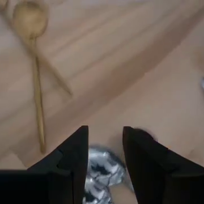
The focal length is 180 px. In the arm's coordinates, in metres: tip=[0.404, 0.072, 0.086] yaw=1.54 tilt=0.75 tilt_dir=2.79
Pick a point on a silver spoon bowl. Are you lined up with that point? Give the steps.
Silver spoon bowl: pixel (104, 170)
Going straight down, the gripper lands at: (77, 150)
Offset right in the picture ≈ 0.030 m
Offset up in the picture ≈ -0.019 m
Picture right, in the arm's axes = (cos(yaw), sin(yaw)) = (cos(1.54), sin(1.54)) = (0.031, 1.000)
Picture up, in the arm's axes = (-sin(yaw), cos(yaw)) = (-1.000, 0.031)
Move = offset right × picture right + offset up × picture up = 0.030 × (0.031, 1.000) + (-0.019) × (-1.000, 0.031) = (0.020, 0.029) m
Target = tip + move = (0.404, 0.072) + (0.020, 0.029) = (0.424, 0.101) m
Length of the move = √(0.020² + 0.029²) = 0.035 m
Lined up (within 0.02 m)? 0.035 ≥ 0.02, so no
